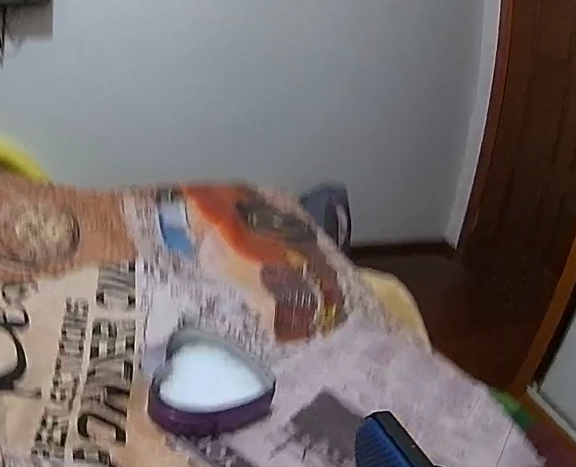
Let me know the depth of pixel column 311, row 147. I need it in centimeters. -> 183.8 centimeters.
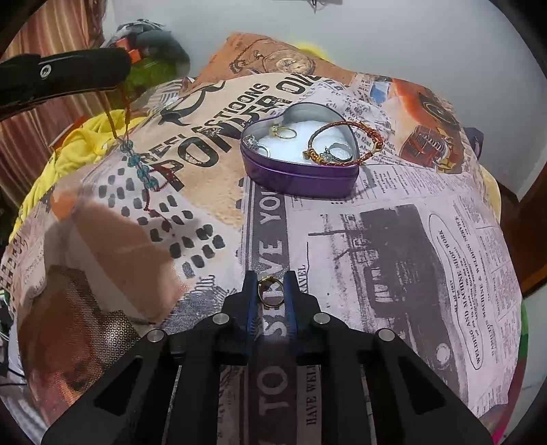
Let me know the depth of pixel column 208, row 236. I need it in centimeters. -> 14.4 centimeters.
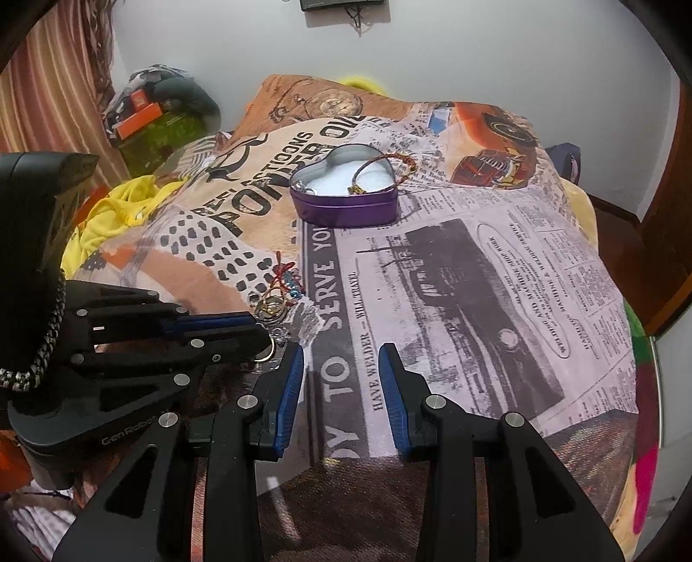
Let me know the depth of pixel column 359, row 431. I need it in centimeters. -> 11.5 centimeters.
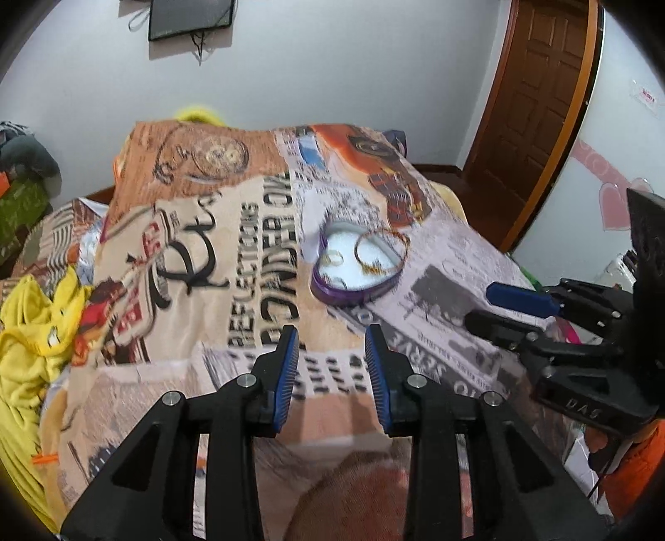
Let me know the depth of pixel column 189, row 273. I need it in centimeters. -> 22.8 centimeters.
